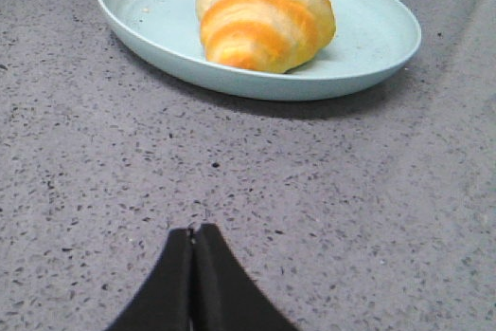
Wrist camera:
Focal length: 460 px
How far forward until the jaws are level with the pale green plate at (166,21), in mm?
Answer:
~221 millimeters
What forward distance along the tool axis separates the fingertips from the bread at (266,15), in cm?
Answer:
~15.5 centimeters
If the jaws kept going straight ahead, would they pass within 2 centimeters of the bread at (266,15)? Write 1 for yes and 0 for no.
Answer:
0
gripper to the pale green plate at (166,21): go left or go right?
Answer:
left
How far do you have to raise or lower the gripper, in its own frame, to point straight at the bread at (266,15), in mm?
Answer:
up 44 millimeters
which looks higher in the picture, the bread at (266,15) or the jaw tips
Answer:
the bread at (266,15)
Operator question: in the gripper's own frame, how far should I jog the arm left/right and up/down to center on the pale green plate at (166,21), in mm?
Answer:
left 18 millimeters / up 33 millimeters
